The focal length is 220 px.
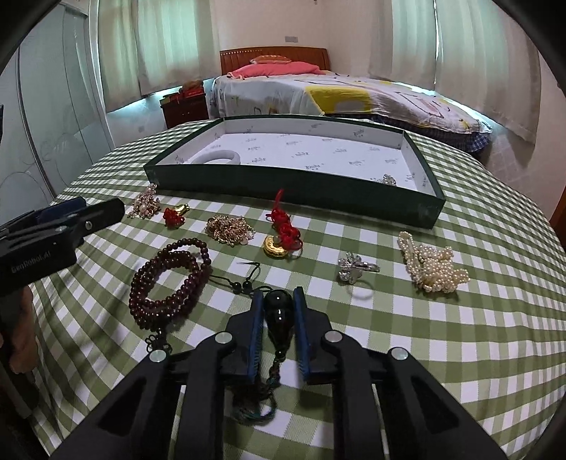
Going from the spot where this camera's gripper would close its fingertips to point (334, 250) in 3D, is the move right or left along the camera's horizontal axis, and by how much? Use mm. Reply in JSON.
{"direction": "right", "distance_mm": 42}

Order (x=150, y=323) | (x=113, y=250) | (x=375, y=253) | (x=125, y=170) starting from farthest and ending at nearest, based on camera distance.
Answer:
(x=125, y=170) → (x=113, y=250) → (x=375, y=253) → (x=150, y=323)

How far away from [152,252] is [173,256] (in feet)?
0.103

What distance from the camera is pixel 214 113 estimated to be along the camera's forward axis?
2.142 m

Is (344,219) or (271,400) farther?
(344,219)

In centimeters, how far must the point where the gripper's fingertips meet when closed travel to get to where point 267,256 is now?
4.0

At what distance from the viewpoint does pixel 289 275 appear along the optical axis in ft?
0.475

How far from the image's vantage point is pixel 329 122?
1.021 ft

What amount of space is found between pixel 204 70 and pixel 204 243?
2512 millimetres

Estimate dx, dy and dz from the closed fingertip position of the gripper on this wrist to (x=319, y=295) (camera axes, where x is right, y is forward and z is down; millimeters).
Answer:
(26, 3, -4)

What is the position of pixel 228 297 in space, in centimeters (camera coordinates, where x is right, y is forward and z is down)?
(-3.1, 13.6, 3.5)

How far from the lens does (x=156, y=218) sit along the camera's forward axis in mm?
203

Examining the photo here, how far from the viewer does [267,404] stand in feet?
0.288

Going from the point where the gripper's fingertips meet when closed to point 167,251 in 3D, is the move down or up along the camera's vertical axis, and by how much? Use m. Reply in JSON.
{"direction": "up", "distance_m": 0.030}

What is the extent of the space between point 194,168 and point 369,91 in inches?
24.96

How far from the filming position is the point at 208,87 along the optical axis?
184.8cm

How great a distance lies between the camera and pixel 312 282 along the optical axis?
14.0cm

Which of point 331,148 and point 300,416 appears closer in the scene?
point 300,416

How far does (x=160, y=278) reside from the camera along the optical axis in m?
0.148

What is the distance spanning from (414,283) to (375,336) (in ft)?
0.172

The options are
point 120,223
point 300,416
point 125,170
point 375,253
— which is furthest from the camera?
point 125,170

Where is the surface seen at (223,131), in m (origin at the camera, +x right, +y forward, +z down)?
(-0.103, 0.373, -0.216)

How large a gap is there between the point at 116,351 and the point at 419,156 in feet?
1.167

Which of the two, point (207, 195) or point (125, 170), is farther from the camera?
point (125, 170)

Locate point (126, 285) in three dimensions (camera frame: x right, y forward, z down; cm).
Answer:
(-12.3, 14.3, 3.5)

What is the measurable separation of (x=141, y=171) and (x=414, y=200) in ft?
1.288

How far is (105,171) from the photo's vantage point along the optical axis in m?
0.359
